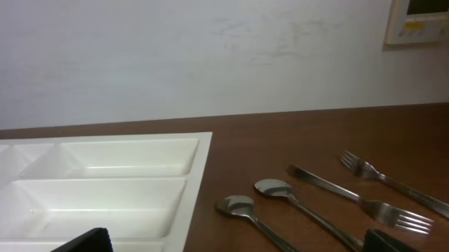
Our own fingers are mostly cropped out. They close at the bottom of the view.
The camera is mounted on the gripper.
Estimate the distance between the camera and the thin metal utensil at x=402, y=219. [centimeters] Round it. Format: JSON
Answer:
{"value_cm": 31}
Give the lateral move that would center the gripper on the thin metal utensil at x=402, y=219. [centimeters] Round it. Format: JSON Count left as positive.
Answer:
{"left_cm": -20}
